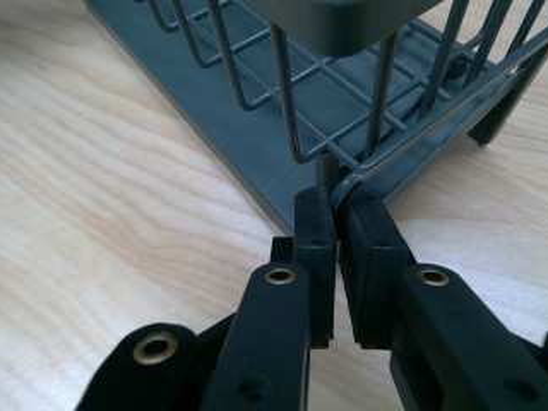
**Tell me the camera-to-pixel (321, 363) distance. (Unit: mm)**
~122 millimeters

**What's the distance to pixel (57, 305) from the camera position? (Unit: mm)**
~144 millimeters

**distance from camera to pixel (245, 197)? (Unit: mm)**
~157 millimeters

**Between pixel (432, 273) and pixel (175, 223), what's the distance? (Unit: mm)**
~111 millimeters

